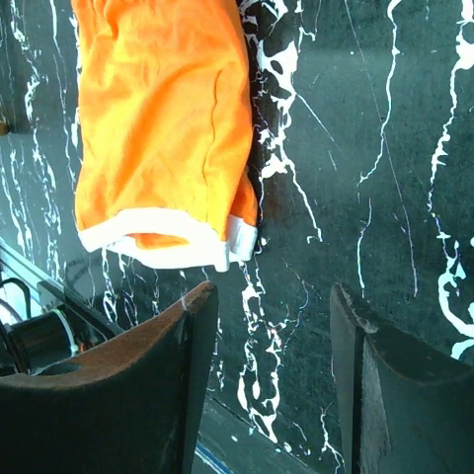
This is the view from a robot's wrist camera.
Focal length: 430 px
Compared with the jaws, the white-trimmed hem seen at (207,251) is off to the left.
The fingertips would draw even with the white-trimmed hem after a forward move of 78 mm.
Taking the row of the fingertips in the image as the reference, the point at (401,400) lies below it.
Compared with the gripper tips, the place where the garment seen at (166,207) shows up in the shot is higher.
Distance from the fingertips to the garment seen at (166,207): 162 mm.
